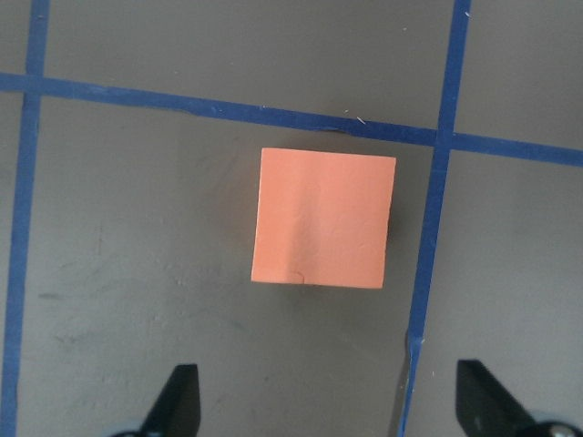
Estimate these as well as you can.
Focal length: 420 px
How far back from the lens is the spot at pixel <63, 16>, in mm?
231
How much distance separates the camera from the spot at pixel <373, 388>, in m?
0.260
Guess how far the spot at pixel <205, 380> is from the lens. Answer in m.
0.255
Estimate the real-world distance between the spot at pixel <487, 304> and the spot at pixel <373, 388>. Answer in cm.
8.7
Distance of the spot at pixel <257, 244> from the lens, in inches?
7.5
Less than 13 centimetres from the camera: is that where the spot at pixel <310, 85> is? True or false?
False
